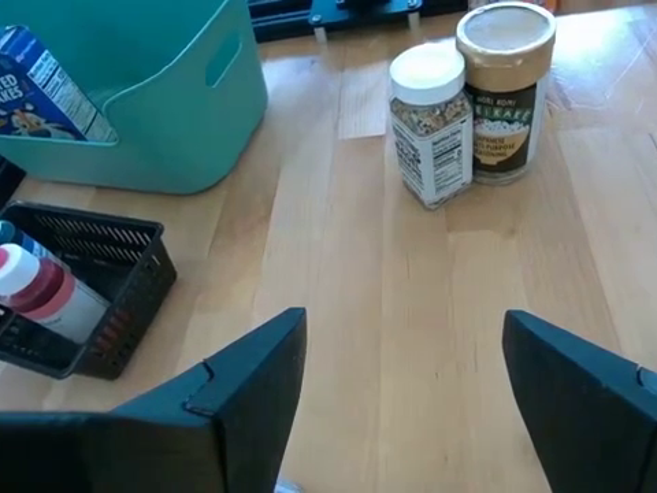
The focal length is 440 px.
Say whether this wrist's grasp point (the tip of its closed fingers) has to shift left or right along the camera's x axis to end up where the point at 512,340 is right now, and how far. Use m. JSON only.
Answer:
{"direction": "right", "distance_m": 0.023}

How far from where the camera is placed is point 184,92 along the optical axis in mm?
331

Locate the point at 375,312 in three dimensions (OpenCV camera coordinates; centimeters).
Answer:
(3.2, 4.4, 29.6)

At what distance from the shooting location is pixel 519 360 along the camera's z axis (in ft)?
0.304

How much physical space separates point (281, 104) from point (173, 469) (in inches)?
17.43

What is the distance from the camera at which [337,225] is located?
0.348 meters

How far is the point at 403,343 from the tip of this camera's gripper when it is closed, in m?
0.178

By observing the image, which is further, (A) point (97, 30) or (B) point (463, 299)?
(A) point (97, 30)

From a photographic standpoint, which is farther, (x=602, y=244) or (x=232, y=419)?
(x=602, y=244)

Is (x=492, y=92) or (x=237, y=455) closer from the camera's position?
(x=237, y=455)

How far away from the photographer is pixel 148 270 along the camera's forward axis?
1.026 feet

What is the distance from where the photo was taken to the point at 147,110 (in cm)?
32.2

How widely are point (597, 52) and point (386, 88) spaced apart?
0.654 ft

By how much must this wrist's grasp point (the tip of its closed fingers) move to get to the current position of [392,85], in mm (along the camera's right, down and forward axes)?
(21, -119, 161)

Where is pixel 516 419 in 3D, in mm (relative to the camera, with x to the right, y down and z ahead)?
(104, 96, 236)

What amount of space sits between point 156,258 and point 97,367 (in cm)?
7.9

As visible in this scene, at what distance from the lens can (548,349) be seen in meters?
0.080

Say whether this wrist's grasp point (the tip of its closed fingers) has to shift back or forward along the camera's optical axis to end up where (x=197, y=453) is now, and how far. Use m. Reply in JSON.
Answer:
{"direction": "back", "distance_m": 0.054}

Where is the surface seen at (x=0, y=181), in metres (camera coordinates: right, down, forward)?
(-0.326, -0.065, 0.465)

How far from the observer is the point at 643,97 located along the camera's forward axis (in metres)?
0.349

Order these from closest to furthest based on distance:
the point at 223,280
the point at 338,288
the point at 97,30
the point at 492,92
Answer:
the point at 492,92, the point at 338,288, the point at 223,280, the point at 97,30

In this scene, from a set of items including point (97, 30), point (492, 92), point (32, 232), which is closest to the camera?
point (492, 92)

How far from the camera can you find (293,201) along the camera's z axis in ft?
1.225

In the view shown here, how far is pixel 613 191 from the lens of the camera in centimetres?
30.4

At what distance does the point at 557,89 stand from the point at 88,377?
0.441m

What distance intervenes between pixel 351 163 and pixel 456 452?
9.53 inches

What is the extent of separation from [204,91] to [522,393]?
327 mm
